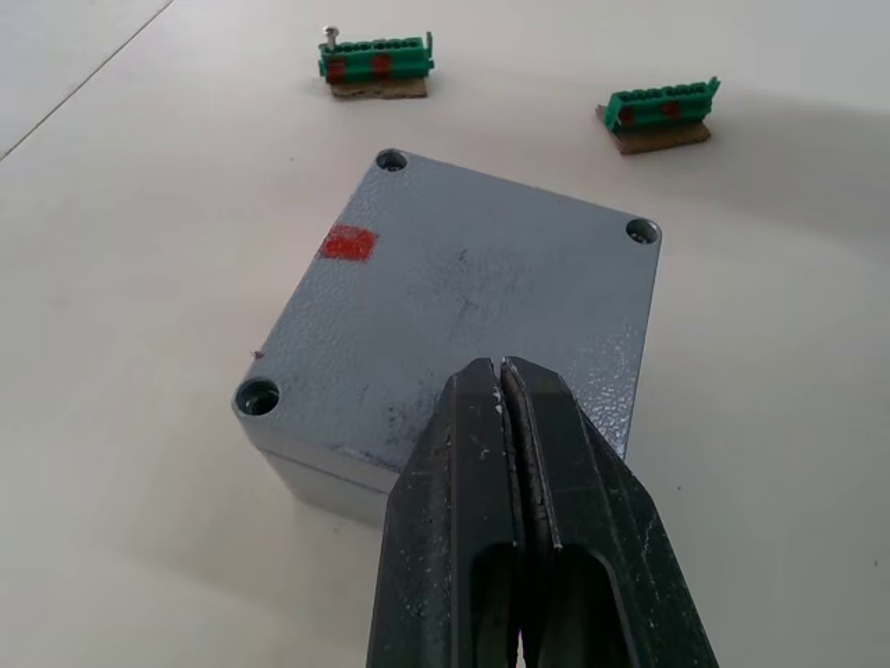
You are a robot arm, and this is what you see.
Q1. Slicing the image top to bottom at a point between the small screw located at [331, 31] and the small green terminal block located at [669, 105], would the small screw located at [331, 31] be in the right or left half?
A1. left

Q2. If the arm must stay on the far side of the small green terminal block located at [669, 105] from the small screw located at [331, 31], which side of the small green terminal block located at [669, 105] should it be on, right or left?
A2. right

